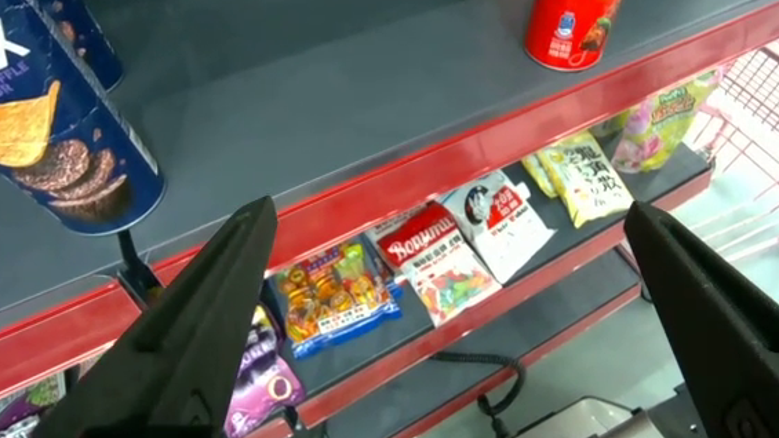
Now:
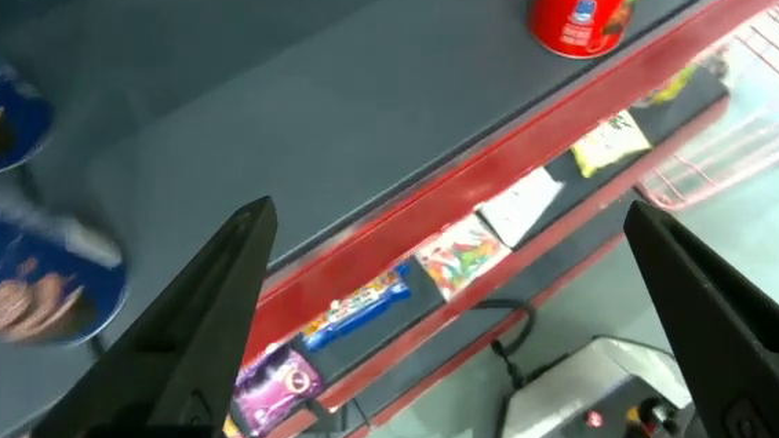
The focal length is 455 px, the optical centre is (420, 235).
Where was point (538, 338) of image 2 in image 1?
[525, 400]
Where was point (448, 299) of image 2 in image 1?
[438, 325]
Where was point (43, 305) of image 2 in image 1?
[97, 175]
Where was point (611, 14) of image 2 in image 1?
[588, 31]
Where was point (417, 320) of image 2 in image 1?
[406, 340]
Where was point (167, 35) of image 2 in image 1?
[226, 26]
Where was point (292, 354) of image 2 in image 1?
[278, 361]
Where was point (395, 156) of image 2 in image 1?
[403, 123]
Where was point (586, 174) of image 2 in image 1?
[577, 224]
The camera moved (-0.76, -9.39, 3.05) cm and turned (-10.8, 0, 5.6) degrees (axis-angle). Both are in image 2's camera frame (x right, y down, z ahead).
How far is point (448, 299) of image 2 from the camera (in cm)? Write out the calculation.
In image 1: (438, 325)
Lens distortion: small
With the camera's turn undone = (438, 325) rotated by (10.8, 0, -5.6) degrees = (442, 236)
Parallax in y = 236 - 299 = -63 px
Pixels from centre = 236 - 235 = 1 px
Depth = (focal length * move down - pixels from centre * move ahead) / parallax = (455 * (-9.39) - 1 * 3.05) / (-63) = (-4272.45 - 3.05) / (-63) = -4275.5 / (-63) = 67.9 cm
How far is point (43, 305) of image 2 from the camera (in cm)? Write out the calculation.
In image 1: (97, 175)
Lens distortion: small
With the camera's turn undone = (97, 175) rotated by (10.8, 0, -5.6) degrees = (76, 118)
Parallax in y = 118 - 305 = -187 px
Pixels from centre = 118 - 235 = -117 px
Depth = (focal length * move down - pixels from centre * move ahead) / parallax = (455 * (-9.39) - (-117) * 3.05) / (-187) = (-4272.45 - (-356.85)) / (-187) = -3915.6 / (-187) = 20.9 cm
